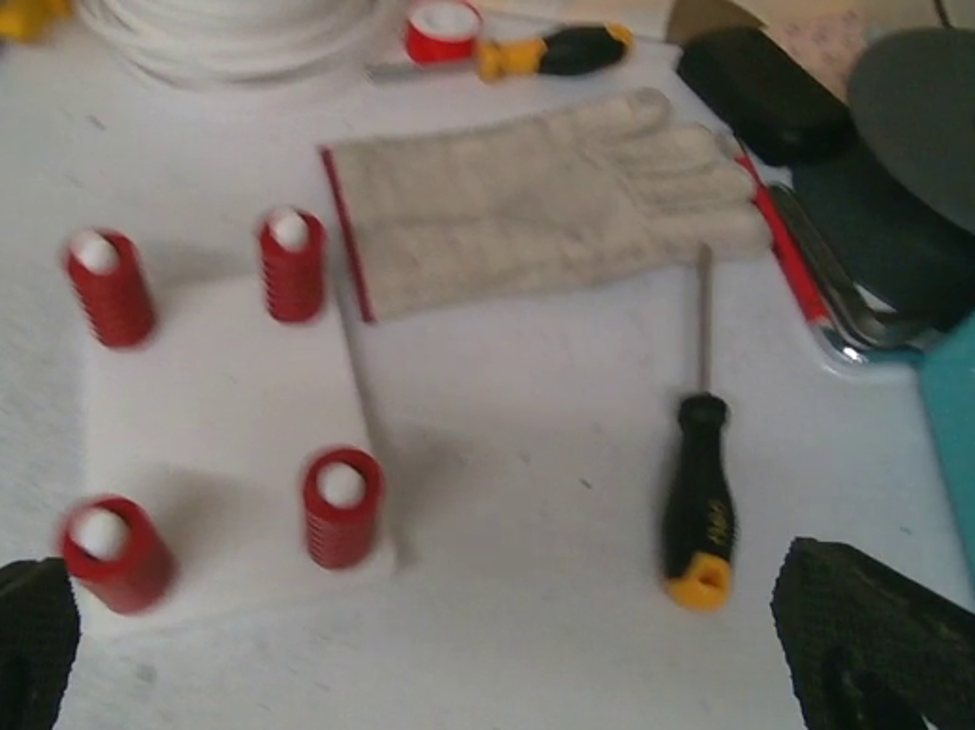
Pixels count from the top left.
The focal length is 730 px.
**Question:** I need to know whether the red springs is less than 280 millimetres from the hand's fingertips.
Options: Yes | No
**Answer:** Yes

